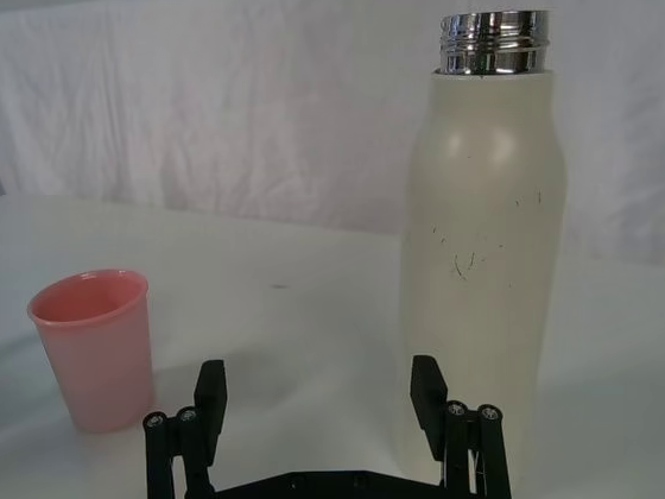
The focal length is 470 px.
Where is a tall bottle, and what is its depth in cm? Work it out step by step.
Position in the image: (488, 171)
Endpoints: (403, 235), (556, 250)
Size in pixels = √((556 − 403)² + (250 − 235)²) = 154 px
Real size ≈ 5.6 cm
Distance from the camera = focal length × real size ÷ size in pixels = 470 × 5.6 ÷ 154 = 17.1 cm
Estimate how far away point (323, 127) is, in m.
0.61
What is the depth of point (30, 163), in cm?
85.2
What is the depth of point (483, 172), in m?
0.16
